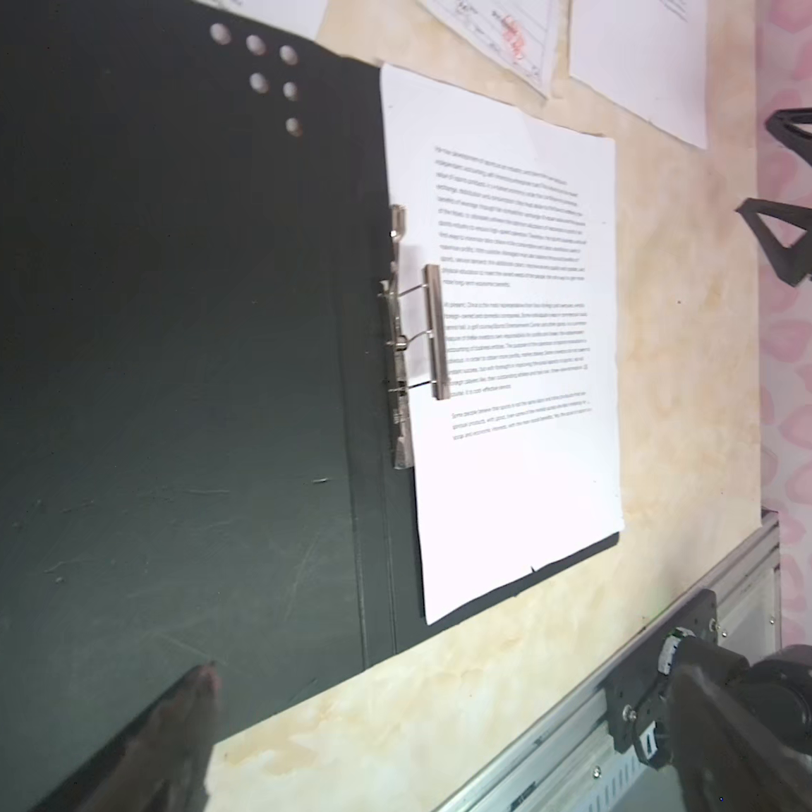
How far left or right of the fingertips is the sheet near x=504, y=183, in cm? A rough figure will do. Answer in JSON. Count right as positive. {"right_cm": 5}
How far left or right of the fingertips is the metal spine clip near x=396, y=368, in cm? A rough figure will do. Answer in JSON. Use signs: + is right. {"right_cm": -2}
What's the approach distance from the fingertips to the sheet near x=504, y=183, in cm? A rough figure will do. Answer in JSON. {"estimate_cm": 28}
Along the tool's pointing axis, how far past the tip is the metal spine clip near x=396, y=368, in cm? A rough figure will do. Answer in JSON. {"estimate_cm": 19}
